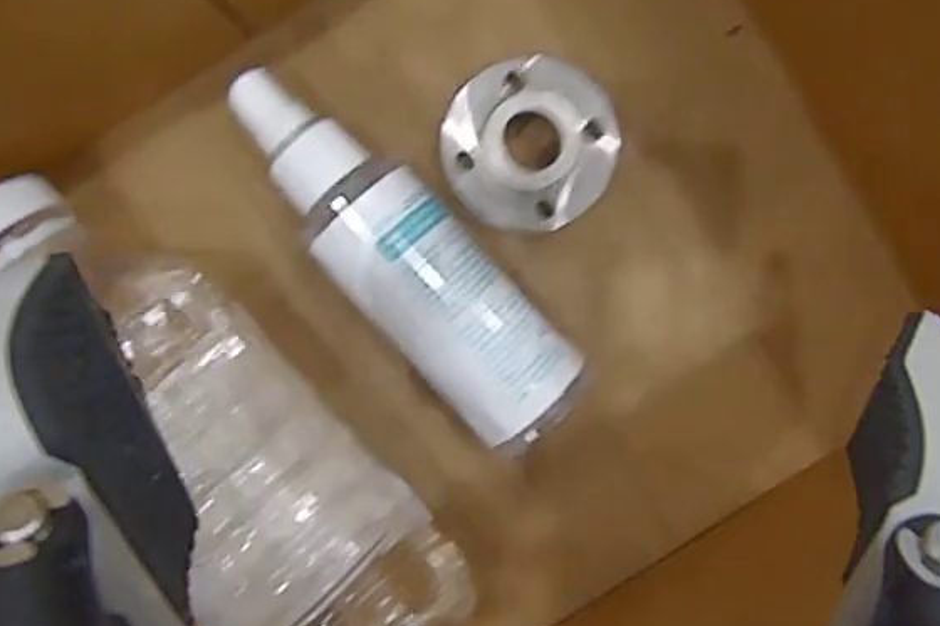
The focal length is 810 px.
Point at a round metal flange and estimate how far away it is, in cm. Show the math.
Pixel: (529, 140)
Opposite edges: (440, 143), (621, 143)
Apparent size = 621 - 440 = 181 px
Real size ≈ 6.0 cm
Depth = focal length · real size / apparent size = 810 · 6.0 / 181 = 26.9 cm
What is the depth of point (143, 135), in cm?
26.4
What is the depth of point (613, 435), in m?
0.276
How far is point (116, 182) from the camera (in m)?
0.264
